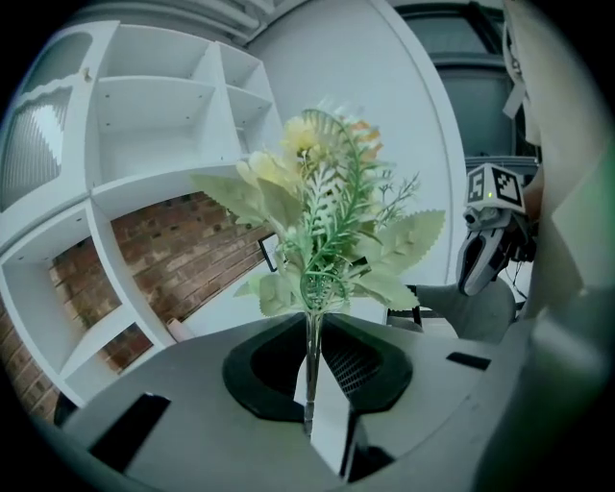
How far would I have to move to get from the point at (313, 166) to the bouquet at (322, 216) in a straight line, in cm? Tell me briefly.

distance from the point at (313, 166) to the bouquet at (322, 216) is roughly 3 cm

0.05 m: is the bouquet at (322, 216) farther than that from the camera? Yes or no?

yes

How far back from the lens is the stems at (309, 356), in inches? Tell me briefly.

In camera coordinates, the stems at (309, 356) has a depth of 4 in.

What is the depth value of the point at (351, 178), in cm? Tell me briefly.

The range from the camera to the point at (351, 178) is 8 cm.

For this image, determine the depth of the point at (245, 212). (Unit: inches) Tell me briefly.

In camera coordinates, the point at (245, 212) has a depth of 4 in.

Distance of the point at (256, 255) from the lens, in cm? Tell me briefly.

The point at (256, 255) sits 80 cm from the camera.

